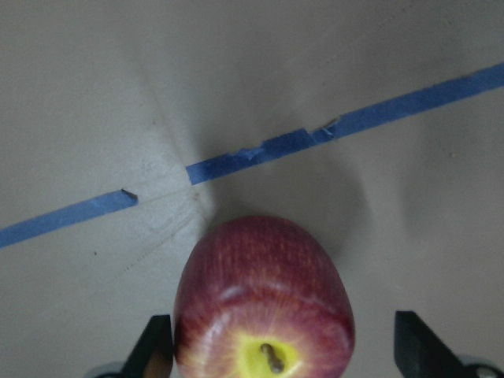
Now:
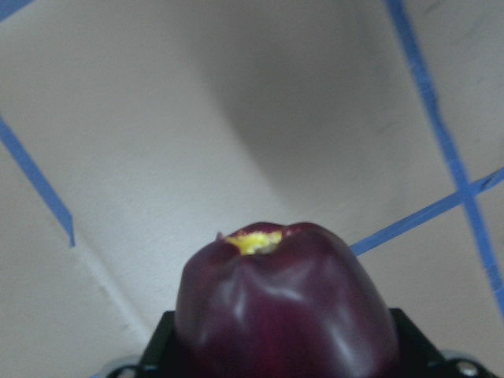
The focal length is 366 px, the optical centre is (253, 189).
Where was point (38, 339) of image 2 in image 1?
[7, 124]
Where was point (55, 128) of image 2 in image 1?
out of view
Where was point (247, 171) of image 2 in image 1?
out of view
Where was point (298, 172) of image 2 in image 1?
out of view
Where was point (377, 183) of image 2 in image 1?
out of view
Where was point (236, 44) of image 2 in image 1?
out of view
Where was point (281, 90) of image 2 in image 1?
out of view
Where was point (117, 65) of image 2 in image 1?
out of view
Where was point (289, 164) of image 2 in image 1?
out of view
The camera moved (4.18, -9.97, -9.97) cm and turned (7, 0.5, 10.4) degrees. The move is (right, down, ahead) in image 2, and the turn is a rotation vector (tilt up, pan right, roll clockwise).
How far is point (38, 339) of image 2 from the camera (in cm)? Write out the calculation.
Same point in image 1: (7, 124)
Lens distortion: small
With the camera's turn undone = (7, 124) rotated by (-7, -0.5, -10.4) degrees = (0, 214)
Disparity in y = 214 − 339 = -125 px
Pixels from centre = 214 − 189 = 25 px
Depth = (focal length × move down − pixels from centre × move ahead) ÷ disparity = (366 × (-9.97) − 25 × (-9.97)) ÷ (-125) = (-3649.02 − (-249.25)) ÷ (-125) = -3399.77 ÷ (-125) = 27.2 cm
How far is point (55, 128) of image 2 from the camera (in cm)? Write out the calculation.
Same point in image 1: out of view, so can't triangulate
Depth ≈ 22.8 cm
